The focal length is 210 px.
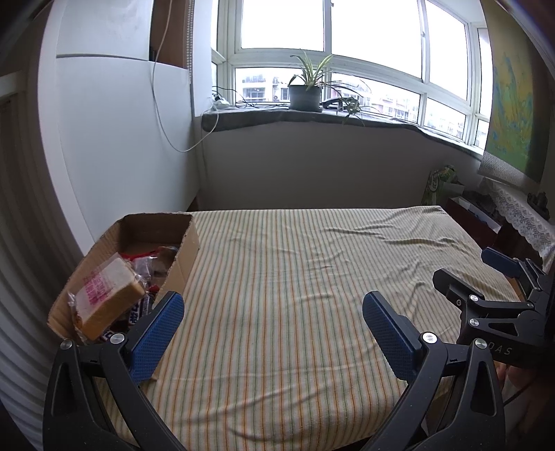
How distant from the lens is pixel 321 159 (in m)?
0.806

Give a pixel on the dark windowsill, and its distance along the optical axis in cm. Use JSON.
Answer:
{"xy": [278, 116], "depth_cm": 71.8}

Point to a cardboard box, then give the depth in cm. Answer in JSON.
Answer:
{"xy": [182, 257], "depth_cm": 27.4}

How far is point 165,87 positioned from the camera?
459mm

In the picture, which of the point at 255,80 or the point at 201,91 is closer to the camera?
the point at 201,91

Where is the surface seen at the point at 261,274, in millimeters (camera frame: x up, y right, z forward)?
(-67, -19, 316)

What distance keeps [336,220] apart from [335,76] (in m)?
1.400

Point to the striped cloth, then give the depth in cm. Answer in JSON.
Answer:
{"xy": [278, 278], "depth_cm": 31.1}

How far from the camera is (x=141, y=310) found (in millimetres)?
218

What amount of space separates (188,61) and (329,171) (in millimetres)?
718

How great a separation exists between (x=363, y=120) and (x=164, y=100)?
718mm

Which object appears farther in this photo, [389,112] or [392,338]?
[389,112]

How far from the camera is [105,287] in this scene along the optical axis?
0.639ft

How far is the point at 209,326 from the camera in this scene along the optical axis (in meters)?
0.237

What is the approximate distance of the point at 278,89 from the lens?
128.3 cm

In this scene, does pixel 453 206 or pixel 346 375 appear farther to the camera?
pixel 453 206

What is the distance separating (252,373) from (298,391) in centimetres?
5.3

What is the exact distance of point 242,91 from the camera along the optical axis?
1295 mm

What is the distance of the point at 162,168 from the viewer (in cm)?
53.2

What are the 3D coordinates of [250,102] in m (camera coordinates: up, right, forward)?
(0.921, -0.162, 1.328)

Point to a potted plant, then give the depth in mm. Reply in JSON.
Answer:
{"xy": [307, 88], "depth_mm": 713}

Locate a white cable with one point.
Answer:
(159,117)
